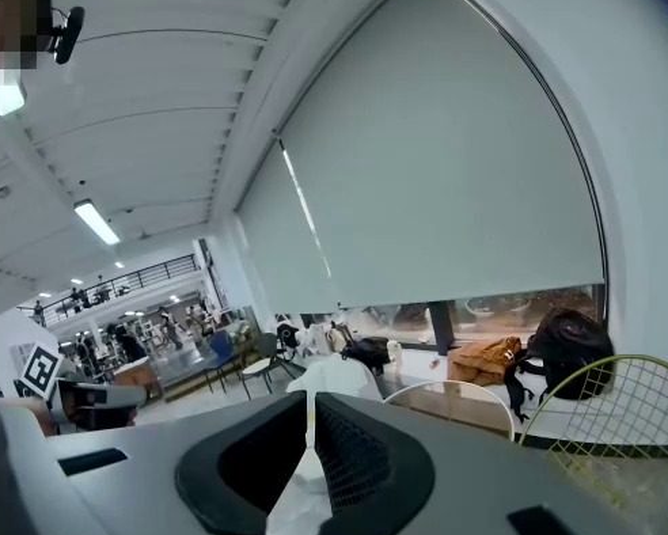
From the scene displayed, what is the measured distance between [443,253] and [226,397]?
9.232ft

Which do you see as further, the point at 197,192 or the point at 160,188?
the point at 197,192

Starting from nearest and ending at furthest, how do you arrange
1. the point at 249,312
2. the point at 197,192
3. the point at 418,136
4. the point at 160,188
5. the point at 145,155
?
1. the point at 418,136
2. the point at 145,155
3. the point at 160,188
4. the point at 197,192
5. the point at 249,312

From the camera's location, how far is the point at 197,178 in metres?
2.333

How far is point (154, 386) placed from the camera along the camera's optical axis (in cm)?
226.8

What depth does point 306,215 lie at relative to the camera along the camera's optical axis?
1.836 m

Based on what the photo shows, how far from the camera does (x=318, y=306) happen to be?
206.7 cm

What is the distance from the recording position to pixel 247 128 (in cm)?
167.7

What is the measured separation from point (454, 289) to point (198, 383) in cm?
358.0

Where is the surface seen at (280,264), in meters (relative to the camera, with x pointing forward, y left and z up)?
(2.453, 0.657, 0.047)

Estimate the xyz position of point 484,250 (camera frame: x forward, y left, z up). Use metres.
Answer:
(0.884, -0.718, 0.093)

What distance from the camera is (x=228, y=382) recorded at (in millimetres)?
2487

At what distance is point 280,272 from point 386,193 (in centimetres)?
170.6

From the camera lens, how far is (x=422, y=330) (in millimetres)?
1677

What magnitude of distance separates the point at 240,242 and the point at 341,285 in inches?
86.24

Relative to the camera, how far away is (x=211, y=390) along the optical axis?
2292mm

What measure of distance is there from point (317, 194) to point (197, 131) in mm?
1457

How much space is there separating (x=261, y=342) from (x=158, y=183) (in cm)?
238.0

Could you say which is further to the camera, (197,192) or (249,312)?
(249,312)

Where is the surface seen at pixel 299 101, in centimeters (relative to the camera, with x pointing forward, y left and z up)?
(148.7, 25.7, 142.1)

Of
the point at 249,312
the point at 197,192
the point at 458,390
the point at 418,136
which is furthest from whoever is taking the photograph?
the point at 249,312

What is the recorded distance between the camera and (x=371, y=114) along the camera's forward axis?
111.4 centimetres

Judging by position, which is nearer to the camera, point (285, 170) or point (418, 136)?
point (418, 136)
